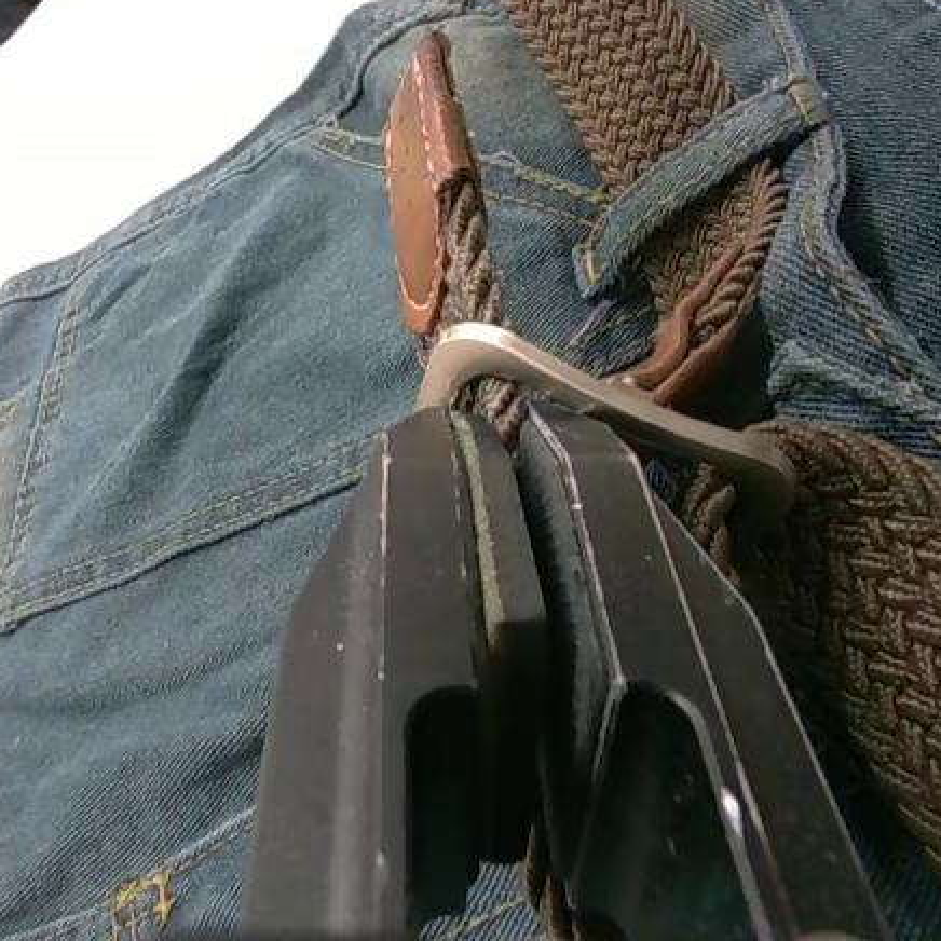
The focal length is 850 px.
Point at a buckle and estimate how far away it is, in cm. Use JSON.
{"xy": [605, 398], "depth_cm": 9.5}
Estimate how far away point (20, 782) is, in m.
0.217
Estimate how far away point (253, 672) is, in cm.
19.3
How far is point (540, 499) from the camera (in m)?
0.074
